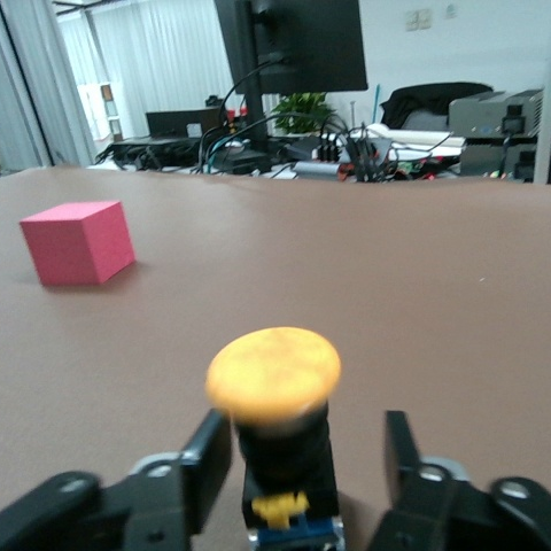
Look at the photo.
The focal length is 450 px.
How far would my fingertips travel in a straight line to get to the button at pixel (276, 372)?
5.4 cm.
